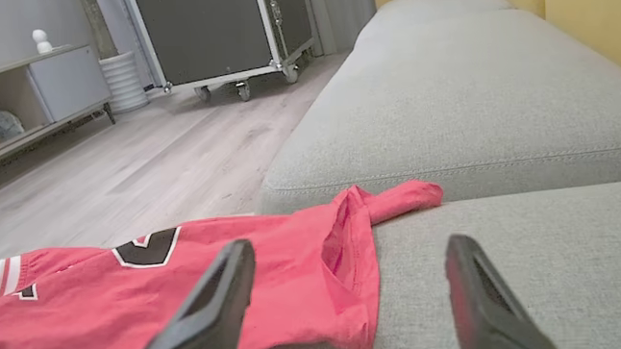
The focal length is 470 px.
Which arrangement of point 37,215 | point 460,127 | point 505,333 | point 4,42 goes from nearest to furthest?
point 505,333, point 460,127, point 37,215, point 4,42

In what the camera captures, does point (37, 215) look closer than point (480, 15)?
No

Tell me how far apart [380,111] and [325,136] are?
0.090m

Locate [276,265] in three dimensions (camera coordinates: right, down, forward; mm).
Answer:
(-24, 63, 326)

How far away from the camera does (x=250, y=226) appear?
0.379 meters

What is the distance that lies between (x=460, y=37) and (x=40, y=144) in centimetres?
278.1

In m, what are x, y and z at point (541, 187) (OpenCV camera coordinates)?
(0.259, 0.015, 0.516)

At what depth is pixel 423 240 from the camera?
0.335 metres

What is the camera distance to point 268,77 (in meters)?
3.105

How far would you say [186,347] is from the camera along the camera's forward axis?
75mm

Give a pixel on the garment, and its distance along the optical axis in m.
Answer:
(112, 311), 0.300 m

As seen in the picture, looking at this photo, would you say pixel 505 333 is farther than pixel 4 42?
No

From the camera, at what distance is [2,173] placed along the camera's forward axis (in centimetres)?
258.5

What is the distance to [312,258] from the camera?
0.323 meters

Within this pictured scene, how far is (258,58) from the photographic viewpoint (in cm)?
264.2

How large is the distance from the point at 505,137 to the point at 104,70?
3.072 meters

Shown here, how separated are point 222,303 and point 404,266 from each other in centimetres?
23.6

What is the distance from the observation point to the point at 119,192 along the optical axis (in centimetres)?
182.6
